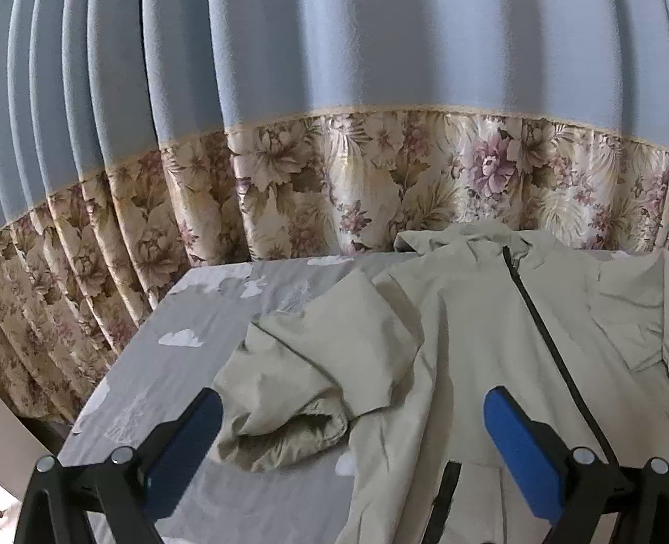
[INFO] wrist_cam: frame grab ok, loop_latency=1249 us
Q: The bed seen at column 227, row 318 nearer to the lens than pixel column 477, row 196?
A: yes
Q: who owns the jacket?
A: Can't tell from the photo
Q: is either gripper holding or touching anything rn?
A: No, both grippers look open with nothing held between their fingers.
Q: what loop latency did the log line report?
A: It reported a loop latency of 1249 us.
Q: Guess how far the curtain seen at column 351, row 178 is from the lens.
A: approximately 48.9 centimeters
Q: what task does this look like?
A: Probably folding or handling a jacket
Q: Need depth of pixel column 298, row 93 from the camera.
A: approximately 48.3 centimeters
